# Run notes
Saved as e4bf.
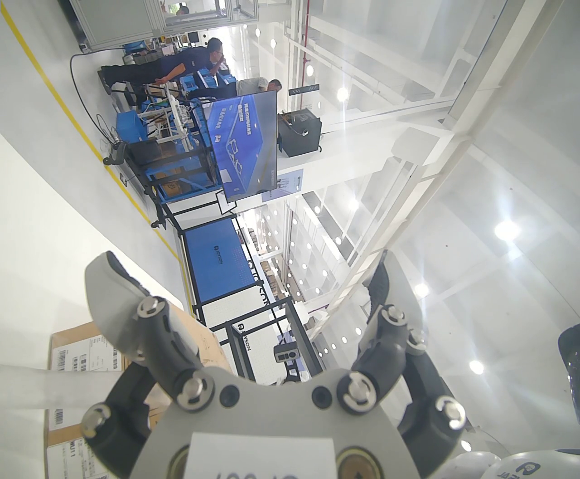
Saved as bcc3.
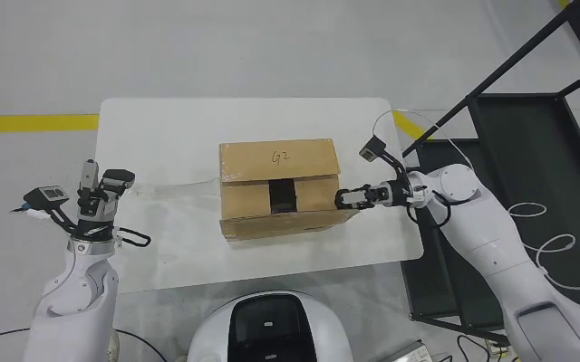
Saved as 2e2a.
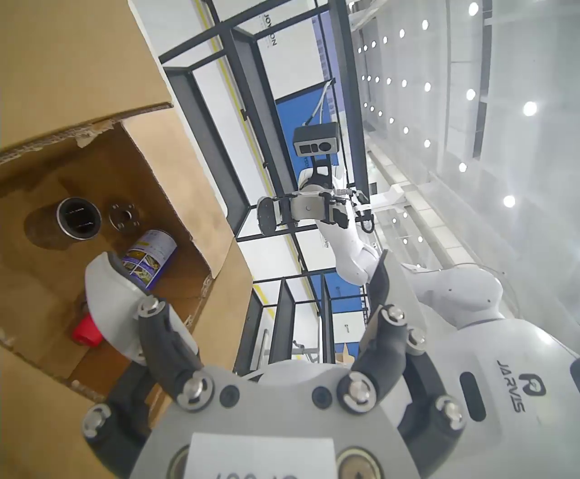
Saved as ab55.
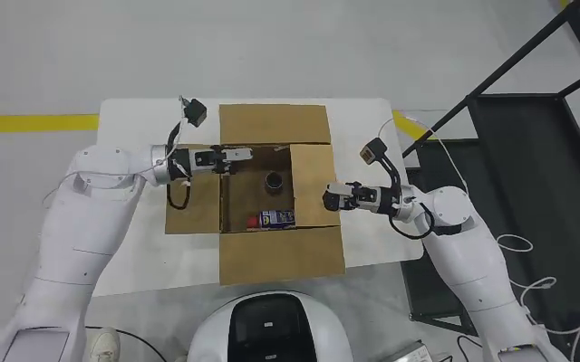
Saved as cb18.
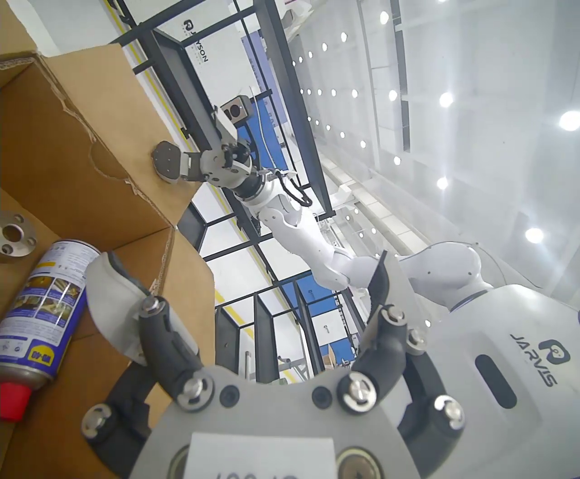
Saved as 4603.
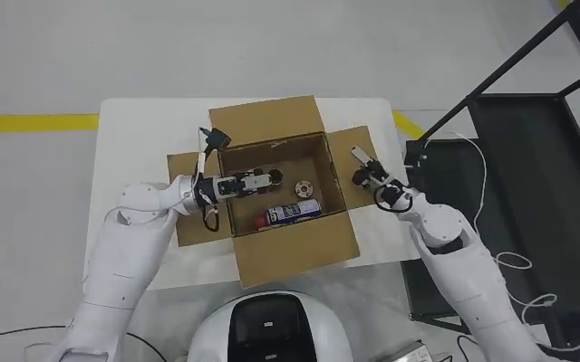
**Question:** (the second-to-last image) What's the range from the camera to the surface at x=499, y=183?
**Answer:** 12.2 ft

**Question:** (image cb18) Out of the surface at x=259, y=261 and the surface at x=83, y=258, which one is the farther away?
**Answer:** The surface at x=259, y=261

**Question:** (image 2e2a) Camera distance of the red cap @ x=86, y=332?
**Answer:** 0.8 ft

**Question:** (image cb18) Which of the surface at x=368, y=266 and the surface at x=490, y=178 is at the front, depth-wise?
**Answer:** The surface at x=368, y=266

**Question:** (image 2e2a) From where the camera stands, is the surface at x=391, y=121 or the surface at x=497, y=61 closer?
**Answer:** The surface at x=497, y=61

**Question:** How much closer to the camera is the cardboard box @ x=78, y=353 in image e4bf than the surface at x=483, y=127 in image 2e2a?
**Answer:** 11.8 ft

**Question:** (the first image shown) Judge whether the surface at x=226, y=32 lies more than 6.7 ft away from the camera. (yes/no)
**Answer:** Yes

